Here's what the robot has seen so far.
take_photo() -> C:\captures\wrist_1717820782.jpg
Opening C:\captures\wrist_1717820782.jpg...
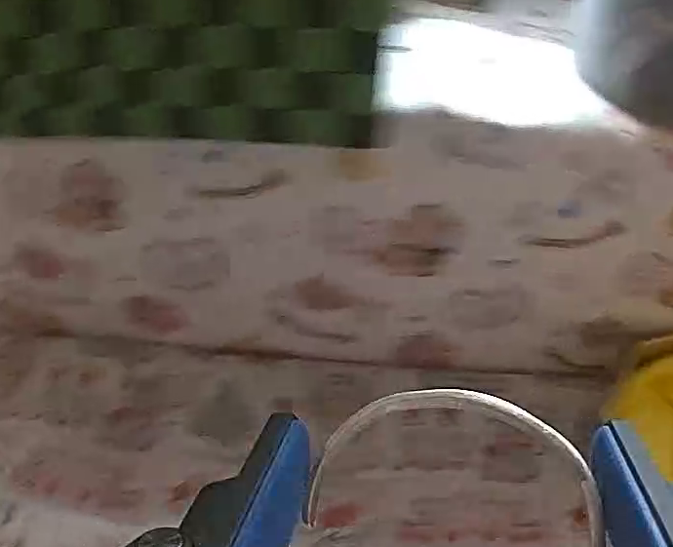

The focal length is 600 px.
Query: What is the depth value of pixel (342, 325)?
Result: The depth is 28.0 centimetres.
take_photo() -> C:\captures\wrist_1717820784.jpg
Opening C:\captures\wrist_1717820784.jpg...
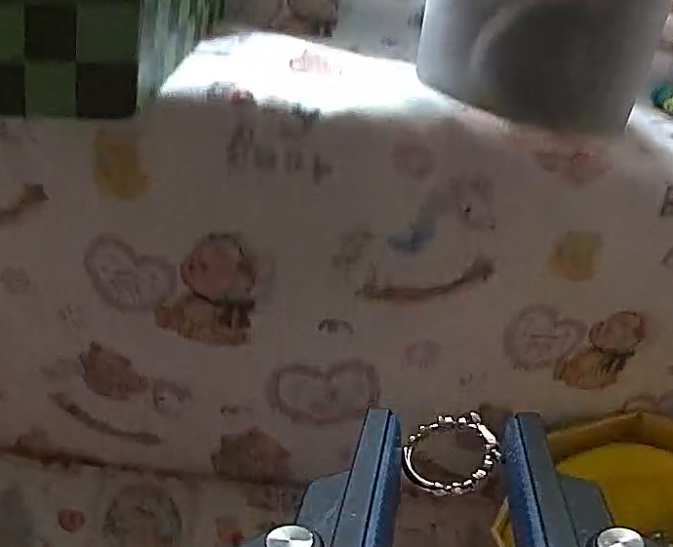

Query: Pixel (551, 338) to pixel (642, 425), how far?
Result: Estimated: 6.5 centimetres.
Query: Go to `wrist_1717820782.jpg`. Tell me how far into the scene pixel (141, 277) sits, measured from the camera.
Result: Approximately 26.6 centimetres.
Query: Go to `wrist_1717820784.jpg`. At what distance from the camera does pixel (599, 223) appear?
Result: Approximately 15.9 centimetres.
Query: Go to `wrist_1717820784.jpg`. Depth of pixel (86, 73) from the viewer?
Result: 11.6 centimetres from the camera.
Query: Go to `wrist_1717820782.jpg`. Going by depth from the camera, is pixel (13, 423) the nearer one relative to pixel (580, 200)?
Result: No
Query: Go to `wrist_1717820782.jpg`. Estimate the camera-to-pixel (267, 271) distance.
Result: Looks like 25.7 centimetres.
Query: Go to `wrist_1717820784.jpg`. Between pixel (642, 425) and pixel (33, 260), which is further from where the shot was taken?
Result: It's pixel (642, 425).
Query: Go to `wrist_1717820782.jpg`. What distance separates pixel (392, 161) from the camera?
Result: I'd say 21.0 centimetres.
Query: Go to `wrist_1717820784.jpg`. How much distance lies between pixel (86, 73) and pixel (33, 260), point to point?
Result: roughly 7.0 centimetres
